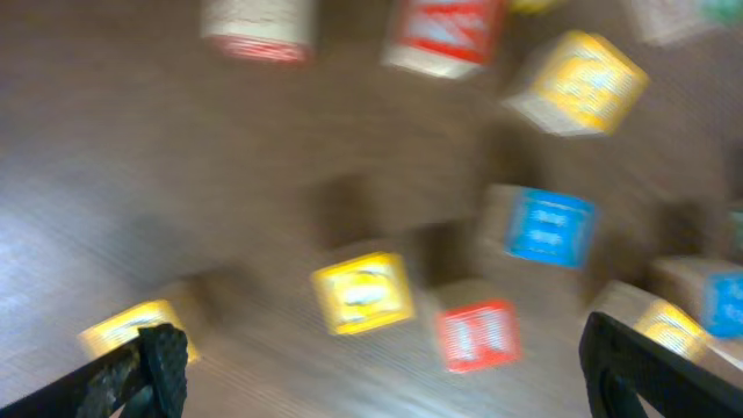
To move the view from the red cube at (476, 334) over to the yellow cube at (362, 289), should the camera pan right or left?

left

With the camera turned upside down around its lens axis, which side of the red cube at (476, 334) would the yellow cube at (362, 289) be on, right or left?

right

